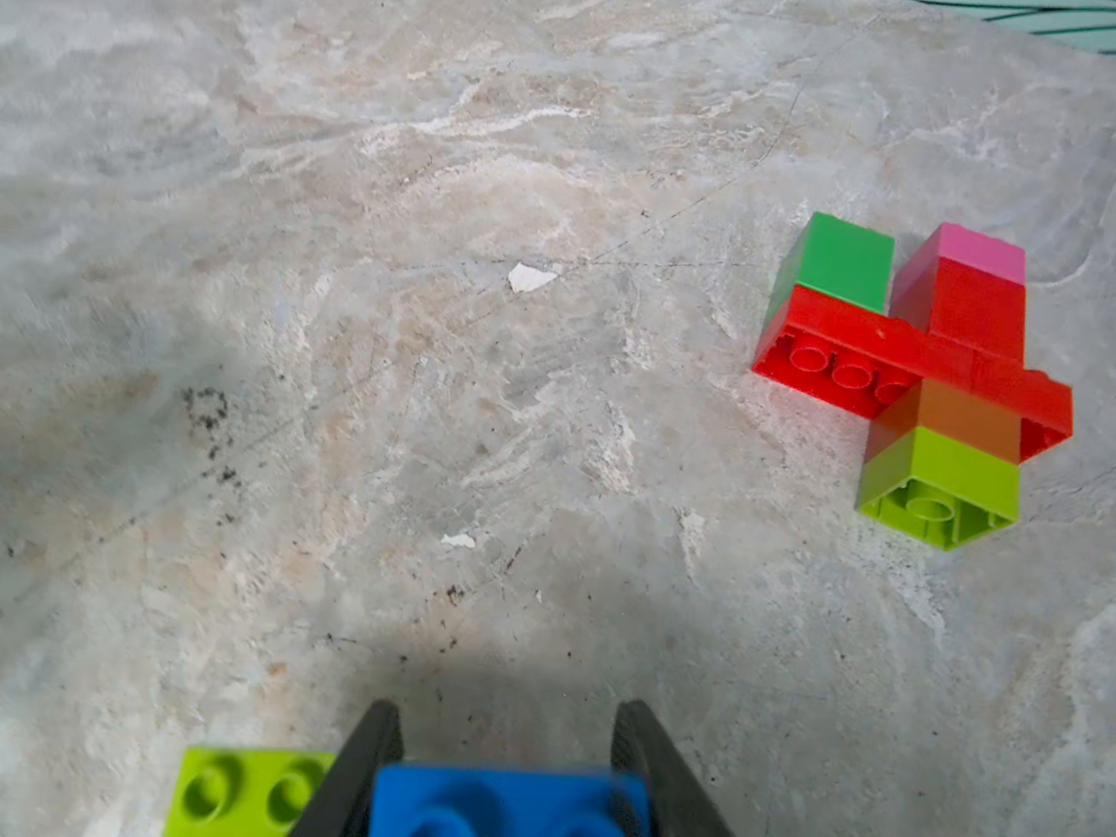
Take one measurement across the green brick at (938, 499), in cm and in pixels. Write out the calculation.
Real size ≈ 3.7 cm
Opposite edges: (922, 539), (961, 443)
Size in pixels = sqrt((961 - 922)^2 + (539 - 443)^2) = 104 px
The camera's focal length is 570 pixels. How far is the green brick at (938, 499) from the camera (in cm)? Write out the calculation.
Distance = focal length * real size / size in pixels = 570 * 3.7 / 104 = 20.3 cm
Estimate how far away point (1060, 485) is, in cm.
22.2
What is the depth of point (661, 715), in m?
0.18
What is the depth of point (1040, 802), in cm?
17.2
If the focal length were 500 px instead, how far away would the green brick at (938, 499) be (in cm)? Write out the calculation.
Distance = focal length * real size / size in pixels = 500 * 3.7 / 104 = 17.8 cm
